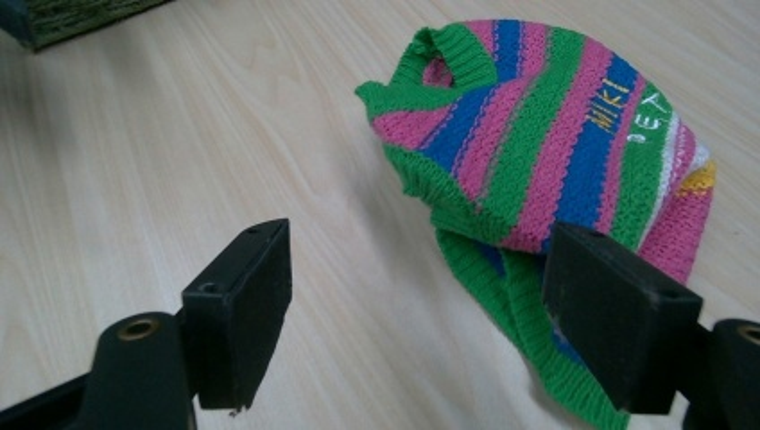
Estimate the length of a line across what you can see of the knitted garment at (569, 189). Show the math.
Real span ≈ 12.0 cm
Endpoints: (459, 278), (671, 109)
Span in pixels = sqrt((671 - 459)^2 + (278 - 109)^2) = 271 px
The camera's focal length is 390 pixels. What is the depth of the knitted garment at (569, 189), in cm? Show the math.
Distance = focal length * real span / span in pixels = 390 * 12.0 / 271 = 17.3 cm
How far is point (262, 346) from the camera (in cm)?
7.8
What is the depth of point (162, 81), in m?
0.263
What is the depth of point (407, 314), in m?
0.178
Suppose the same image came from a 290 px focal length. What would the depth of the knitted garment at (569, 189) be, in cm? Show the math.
Distance = focal length * real span / span in pixels = 290 * 12.0 / 271 = 12.8 cm
